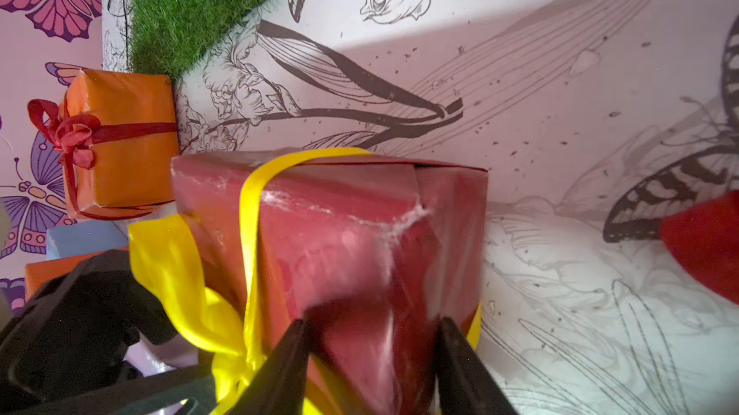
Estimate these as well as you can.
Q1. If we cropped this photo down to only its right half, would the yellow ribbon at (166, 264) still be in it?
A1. No

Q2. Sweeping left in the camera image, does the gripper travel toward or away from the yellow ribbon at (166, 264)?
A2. Toward

